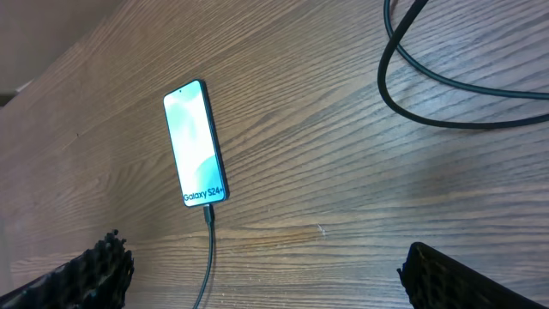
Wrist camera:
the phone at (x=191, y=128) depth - 36.4 centimeters
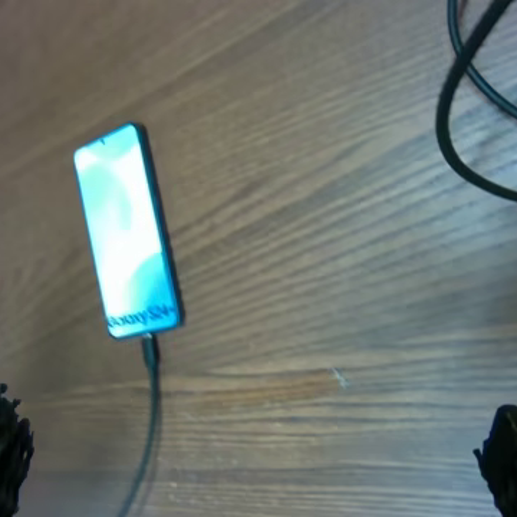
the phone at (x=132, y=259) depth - 35.8 centimeters
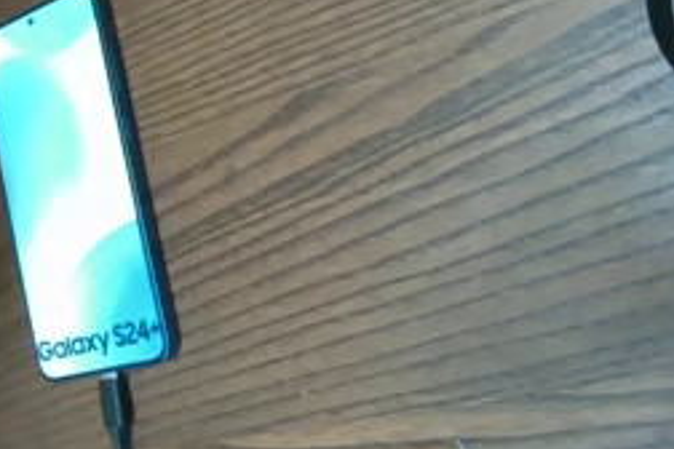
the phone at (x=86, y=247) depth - 36.2 centimeters
